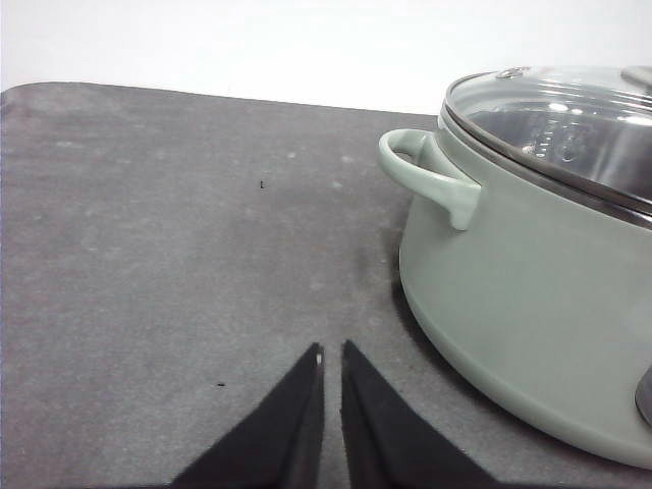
Q1. Say the depth of the steamer @ (520, 275). Report lengths in centimetres.
A1. Close to 20.5 cm.

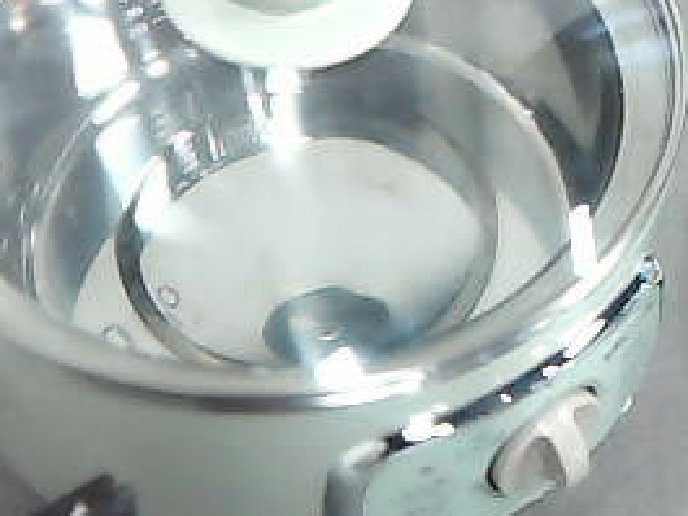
Q2. Say the depth of pixel (37, 392). Report lengths in centimetres.
A2. Close to 31.9 cm.

